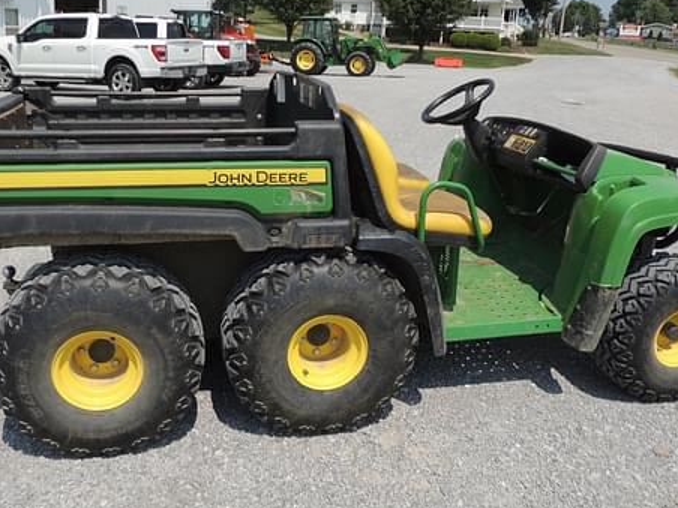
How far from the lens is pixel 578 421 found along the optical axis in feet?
11.2

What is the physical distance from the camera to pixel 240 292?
9.67 feet

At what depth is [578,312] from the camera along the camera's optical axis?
3.39 metres

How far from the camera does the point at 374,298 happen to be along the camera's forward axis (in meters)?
2.99

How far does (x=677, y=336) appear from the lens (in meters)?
3.60

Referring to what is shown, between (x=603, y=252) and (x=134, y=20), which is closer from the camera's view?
(x=603, y=252)

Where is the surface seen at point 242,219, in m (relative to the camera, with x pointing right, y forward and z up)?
(-0.39, 2.83, 0.14)

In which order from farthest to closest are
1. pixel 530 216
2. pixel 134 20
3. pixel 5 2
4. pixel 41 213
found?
pixel 5 2, pixel 134 20, pixel 530 216, pixel 41 213

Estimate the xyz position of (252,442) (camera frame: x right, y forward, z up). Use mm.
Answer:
(-376, 3118, -818)

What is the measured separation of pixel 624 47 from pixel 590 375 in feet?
260

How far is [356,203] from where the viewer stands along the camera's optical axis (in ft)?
10.7

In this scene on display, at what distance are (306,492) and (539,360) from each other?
172cm

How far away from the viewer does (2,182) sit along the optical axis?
2652 millimetres

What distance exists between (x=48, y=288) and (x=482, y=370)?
2.25 meters

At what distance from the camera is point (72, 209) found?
2707 millimetres

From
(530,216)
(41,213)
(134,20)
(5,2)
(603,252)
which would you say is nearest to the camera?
(41,213)

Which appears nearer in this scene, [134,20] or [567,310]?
[567,310]

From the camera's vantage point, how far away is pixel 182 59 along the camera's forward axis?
15390 mm

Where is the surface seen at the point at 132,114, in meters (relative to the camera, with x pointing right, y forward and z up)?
(-1.28, 4.33, 0.87)

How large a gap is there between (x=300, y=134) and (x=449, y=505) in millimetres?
1561

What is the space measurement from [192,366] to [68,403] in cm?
52

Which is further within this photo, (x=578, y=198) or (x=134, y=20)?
(x=134, y=20)

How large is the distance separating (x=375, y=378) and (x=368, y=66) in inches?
865
